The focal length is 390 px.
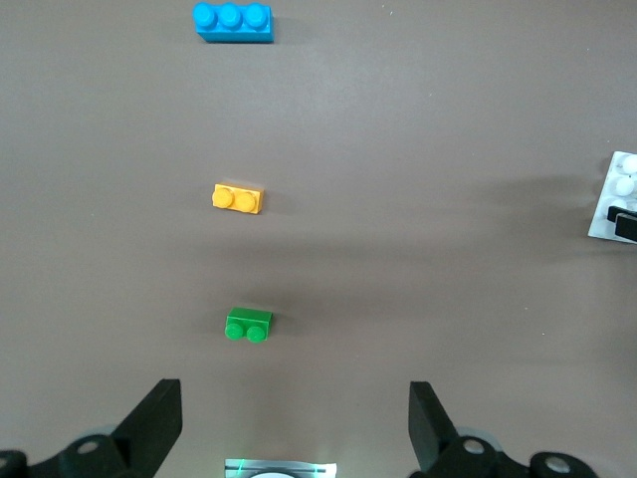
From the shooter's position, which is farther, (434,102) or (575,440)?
(575,440)

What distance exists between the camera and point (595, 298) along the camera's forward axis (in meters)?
0.606

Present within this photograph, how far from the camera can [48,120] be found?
545 mm

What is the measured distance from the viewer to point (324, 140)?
1.810ft

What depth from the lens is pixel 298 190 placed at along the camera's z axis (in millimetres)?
568

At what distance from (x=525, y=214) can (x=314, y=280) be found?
0.334 metres

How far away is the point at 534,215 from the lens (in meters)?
0.576

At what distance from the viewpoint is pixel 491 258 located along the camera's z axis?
59.2 cm

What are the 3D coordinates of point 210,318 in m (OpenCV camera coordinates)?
(-0.177, 0.119, 0.615)

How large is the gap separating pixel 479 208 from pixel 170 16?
51.0 cm

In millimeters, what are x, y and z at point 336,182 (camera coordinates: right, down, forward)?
(22, -89, 565)

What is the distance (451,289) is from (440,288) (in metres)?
0.017

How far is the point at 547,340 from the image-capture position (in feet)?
2.046

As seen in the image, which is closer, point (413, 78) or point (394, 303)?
point (413, 78)

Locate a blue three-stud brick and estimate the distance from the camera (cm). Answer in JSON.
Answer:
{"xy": [234, 21], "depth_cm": 47.1}

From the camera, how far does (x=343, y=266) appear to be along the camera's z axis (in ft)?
1.951

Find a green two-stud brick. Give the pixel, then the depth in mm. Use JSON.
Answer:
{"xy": [248, 324], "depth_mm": 574}

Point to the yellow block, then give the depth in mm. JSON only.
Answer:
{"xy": [238, 197], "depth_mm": 531}

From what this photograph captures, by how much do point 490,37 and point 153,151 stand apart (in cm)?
49.6

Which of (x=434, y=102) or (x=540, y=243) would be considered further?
(x=540, y=243)
